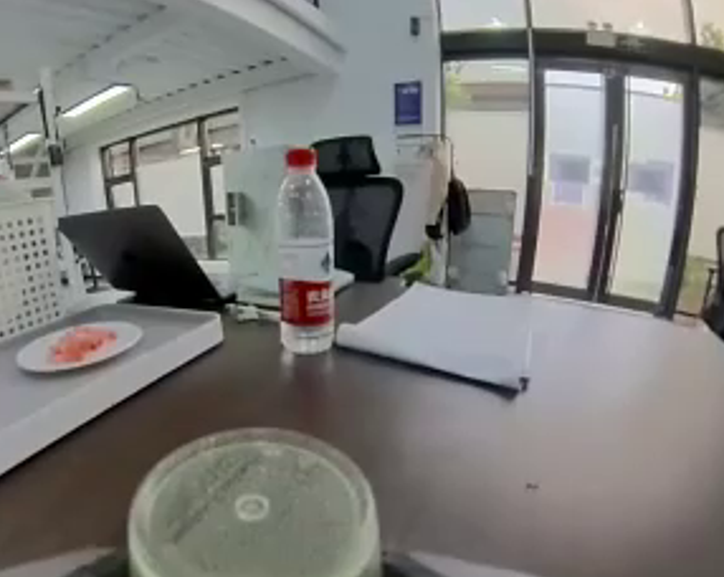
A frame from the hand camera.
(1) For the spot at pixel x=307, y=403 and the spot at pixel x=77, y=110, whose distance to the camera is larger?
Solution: The spot at pixel x=77, y=110.
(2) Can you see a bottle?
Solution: Yep.
